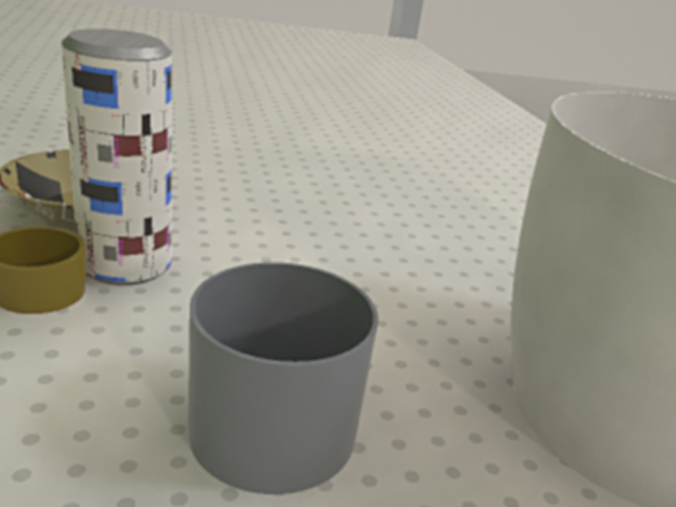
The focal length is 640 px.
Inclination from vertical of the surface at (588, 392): 11°
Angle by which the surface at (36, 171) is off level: 45°
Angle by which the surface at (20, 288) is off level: 86°
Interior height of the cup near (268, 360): 2.3 inches
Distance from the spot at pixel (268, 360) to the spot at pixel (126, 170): 6.6 inches
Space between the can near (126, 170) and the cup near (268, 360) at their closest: 4.0 inches
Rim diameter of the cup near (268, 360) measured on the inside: 2.8 inches
